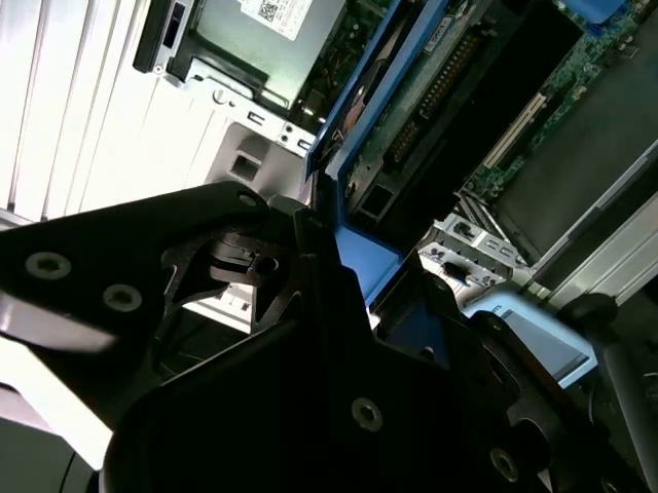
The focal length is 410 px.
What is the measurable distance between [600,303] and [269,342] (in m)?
0.615

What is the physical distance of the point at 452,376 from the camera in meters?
0.085

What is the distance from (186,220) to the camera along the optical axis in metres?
0.091

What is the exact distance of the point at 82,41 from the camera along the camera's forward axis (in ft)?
1.327

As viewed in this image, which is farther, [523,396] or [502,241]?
[502,241]

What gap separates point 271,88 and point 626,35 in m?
0.346

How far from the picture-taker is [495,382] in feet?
0.293

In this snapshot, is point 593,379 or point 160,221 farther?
point 593,379

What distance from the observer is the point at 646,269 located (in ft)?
1.749

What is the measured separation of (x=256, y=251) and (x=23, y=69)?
468 mm

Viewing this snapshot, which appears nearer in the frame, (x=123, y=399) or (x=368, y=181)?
(x=123, y=399)

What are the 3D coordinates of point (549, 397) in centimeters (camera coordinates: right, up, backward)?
(5.6, -3.9, -10.3)

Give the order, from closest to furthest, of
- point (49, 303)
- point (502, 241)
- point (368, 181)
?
1. point (49, 303)
2. point (368, 181)
3. point (502, 241)

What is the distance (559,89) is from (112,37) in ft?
1.479

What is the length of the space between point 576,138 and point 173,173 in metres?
0.427

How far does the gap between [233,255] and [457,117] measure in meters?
0.073

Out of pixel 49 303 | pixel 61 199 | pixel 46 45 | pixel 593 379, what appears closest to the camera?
pixel 49 303

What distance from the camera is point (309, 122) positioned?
387mm

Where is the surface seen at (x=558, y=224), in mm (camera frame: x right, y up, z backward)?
(192, 17, -336)

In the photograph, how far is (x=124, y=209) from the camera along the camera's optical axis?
0.280 feet

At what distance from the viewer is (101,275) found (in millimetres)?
70

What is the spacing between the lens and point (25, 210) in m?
0.503

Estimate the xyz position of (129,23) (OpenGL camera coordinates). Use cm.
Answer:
(-19.5, 21.8, -39.6)
